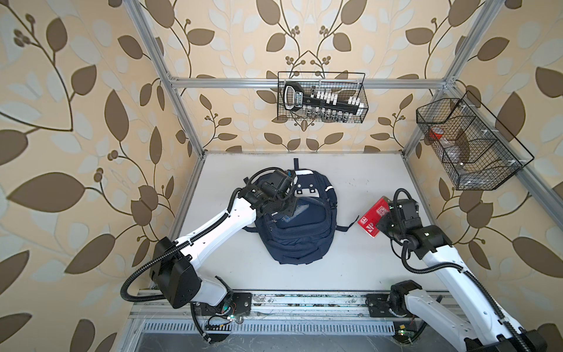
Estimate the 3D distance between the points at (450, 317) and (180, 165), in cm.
115.1
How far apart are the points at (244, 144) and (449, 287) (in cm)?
105.8
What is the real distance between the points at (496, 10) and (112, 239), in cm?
145.3
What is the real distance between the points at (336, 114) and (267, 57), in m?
0.36
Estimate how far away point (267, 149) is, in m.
1.25
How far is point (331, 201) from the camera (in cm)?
96.3
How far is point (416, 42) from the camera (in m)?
0.83
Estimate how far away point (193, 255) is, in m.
0.42
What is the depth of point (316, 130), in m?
1.15
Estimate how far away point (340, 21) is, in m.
0.78
